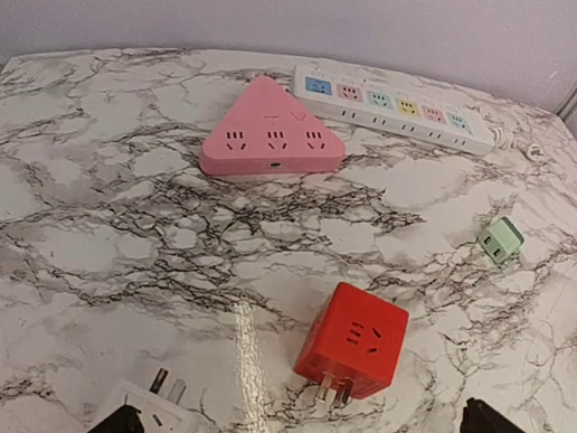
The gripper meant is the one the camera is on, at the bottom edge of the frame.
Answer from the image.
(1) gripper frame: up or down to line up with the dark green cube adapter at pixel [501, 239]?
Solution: down
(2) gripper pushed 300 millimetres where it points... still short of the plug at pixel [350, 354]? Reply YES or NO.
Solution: NO
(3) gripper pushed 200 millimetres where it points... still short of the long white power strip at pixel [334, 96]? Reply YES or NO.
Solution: YES
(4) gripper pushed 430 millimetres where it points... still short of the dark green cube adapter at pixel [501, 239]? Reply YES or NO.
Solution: NO
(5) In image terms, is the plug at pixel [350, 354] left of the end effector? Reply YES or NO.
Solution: NO
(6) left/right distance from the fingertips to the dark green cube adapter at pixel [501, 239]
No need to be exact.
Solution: right: 0.23 metres
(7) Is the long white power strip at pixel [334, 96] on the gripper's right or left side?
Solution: right
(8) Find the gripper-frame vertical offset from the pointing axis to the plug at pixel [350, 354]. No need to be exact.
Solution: down: 0.08 metres
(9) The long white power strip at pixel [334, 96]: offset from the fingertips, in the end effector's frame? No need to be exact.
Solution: right: 0.04 metres / up: 0.06 metres / forward: 0.42 metres
